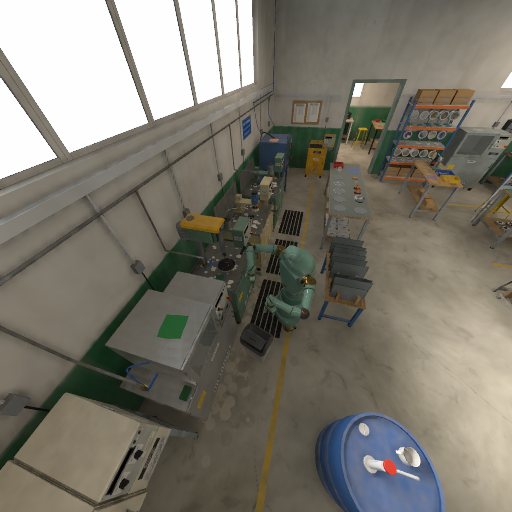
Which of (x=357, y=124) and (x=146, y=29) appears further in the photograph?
(x=357, y=124)

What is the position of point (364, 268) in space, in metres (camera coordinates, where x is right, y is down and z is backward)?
(1.306, 0.150, -2.362)

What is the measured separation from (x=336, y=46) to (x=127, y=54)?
5.161 m

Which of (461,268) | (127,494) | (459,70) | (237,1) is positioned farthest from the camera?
(459,70)

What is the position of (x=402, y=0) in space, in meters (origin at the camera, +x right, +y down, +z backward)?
(2.804, -4.890, -3.755)

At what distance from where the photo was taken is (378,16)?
395.5 centimetres

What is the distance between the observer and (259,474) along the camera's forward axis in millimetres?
1754

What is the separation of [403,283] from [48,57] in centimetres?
431.3

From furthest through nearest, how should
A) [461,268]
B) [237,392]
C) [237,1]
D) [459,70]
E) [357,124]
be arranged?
[357,124] > [459,70] > [461,268] > [237,1] > [237,392]

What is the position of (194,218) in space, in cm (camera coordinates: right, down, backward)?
(-61.7, -37.6, -196.8)

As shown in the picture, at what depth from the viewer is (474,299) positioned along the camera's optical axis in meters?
2.912

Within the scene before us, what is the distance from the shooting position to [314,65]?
4679mm

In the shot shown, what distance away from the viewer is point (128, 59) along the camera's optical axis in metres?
1.423

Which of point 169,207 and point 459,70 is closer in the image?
point 169,207

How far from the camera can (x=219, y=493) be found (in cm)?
168.4

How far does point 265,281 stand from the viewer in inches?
127.13

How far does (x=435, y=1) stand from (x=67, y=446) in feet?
25.035

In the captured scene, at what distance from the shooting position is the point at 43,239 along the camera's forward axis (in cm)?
107.2

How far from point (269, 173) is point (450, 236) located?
12.462ft

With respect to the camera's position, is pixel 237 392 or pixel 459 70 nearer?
pixel 237 392

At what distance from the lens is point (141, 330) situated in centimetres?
145.0

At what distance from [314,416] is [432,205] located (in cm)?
469.8

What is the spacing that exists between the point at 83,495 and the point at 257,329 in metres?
1.673
